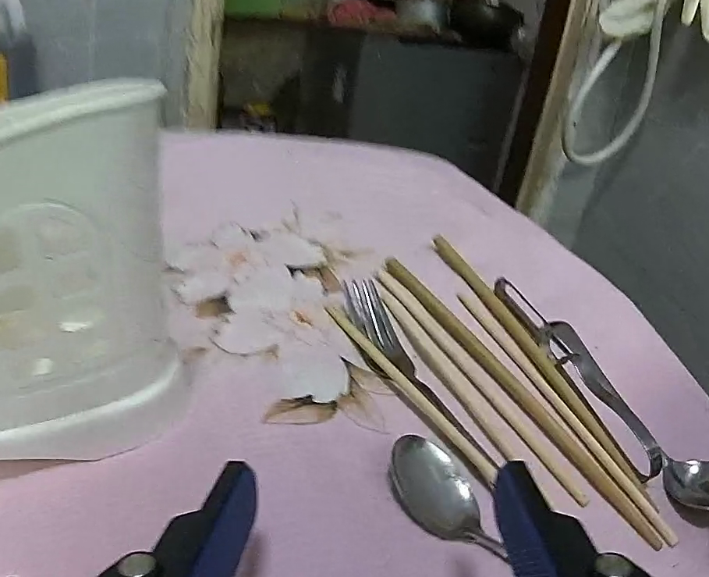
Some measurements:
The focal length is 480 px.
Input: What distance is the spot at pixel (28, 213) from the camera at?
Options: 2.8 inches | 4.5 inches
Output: 4.5 inches
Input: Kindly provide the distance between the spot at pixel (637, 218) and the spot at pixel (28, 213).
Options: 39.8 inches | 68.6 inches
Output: 39.8 inches
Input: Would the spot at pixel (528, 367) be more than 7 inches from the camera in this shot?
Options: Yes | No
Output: Yes
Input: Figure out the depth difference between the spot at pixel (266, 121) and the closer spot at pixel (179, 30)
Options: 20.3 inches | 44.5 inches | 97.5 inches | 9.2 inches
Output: 44.5 inches
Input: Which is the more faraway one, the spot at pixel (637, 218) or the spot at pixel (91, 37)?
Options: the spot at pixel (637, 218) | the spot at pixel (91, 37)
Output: the spot at pixel (637, 218)
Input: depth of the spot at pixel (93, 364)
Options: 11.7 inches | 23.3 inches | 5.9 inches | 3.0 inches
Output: 5.9 inches
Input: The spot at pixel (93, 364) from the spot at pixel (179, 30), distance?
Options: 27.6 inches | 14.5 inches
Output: 27.6 inches
